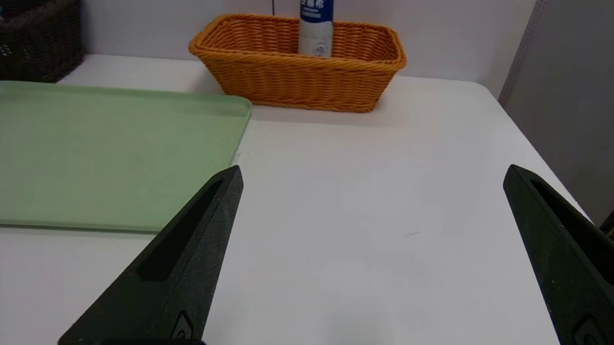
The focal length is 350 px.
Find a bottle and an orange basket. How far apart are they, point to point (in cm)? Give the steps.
Bottle: pixel (319, 31), depth ≈ 47.9 cm
Orange basket: pixel (347, 88), depth ≈ 48.1 cm
Gap in the image plane ≈ 8.9 cm
Depth gap = 48.1 - 47.9 = 0.2 cm
Straight-line distance = sqrt(gap in the image plane^2 + depth gap^2) = sqrt(8.9^2 + 0.2^2) = 8.9 cm
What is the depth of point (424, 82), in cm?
63.5
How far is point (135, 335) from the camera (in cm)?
6.1
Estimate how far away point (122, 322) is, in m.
0.063
